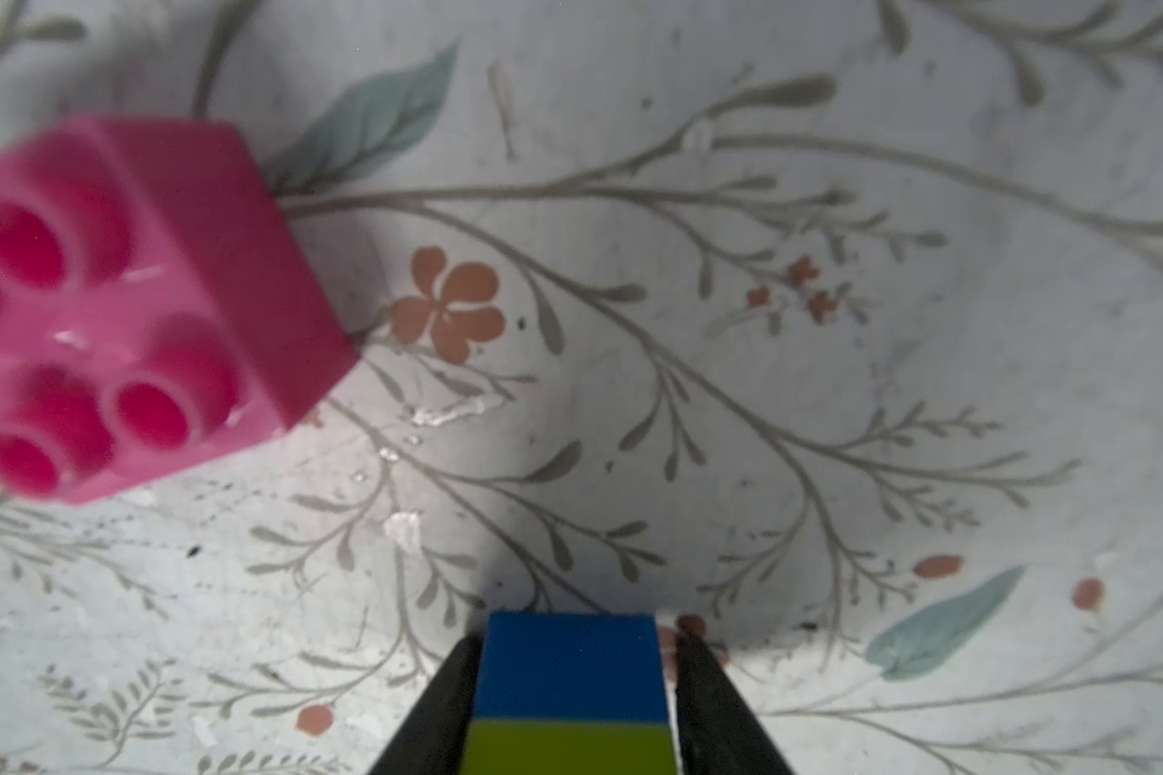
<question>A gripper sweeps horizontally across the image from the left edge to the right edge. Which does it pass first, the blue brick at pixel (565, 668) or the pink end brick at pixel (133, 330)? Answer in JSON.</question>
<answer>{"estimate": "the pink end brick"}</answer>
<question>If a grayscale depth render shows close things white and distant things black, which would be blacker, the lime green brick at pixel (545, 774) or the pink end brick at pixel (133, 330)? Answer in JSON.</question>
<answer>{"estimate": "the lime green brick"}</answer>
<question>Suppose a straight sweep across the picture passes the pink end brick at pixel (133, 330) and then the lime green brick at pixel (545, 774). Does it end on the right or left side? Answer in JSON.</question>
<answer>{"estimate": "right"}</answer>
